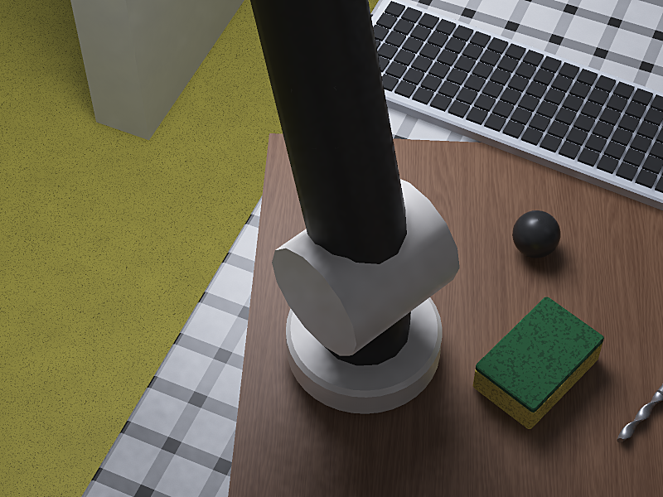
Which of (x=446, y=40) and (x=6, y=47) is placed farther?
(x=6, y=47)

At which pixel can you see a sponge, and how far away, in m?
[537, 362], 1.161 m

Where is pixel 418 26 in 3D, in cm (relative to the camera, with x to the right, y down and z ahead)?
(8.8, -22.4, 141.7)

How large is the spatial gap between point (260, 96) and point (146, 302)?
477mm

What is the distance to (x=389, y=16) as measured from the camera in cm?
142.6

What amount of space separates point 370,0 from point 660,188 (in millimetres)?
1451

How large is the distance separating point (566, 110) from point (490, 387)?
0.324 metres

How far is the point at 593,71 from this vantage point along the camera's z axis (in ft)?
4.539

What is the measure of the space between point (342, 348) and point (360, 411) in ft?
0.305

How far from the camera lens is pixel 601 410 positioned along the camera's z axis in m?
1.173

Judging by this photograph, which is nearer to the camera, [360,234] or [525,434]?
[360,234]

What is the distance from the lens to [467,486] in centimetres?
113.3

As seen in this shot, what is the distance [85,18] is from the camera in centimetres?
226.3

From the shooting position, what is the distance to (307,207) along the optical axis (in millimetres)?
1038

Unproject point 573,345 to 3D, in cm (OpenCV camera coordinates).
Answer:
(20.2, 8.1, 117.0)

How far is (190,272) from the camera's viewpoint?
229.1 cm

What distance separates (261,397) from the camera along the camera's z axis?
3.879 feet

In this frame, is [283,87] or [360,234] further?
[360,234]
